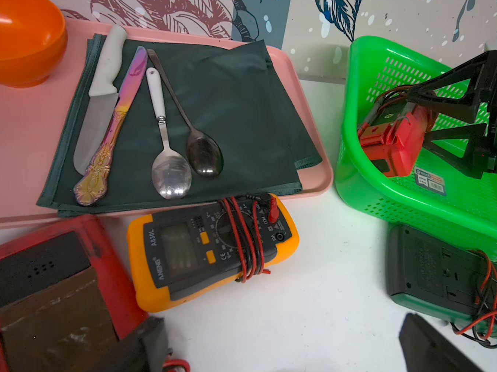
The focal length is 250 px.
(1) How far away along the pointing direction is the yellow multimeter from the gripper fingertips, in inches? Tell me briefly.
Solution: It's 3.4 inches.
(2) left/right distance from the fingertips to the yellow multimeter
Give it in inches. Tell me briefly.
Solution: Probably 3.1 inches left.
